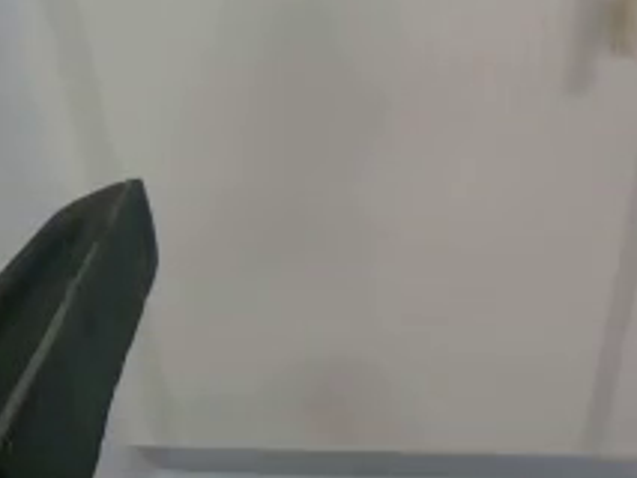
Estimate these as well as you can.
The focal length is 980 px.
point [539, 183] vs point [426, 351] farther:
Point [426, 351]
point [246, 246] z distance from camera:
76.8 cm
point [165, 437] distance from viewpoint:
92.1 cm
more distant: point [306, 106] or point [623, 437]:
Point [623, 437]
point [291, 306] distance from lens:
80.4 cm
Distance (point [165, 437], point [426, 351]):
26.3 cm
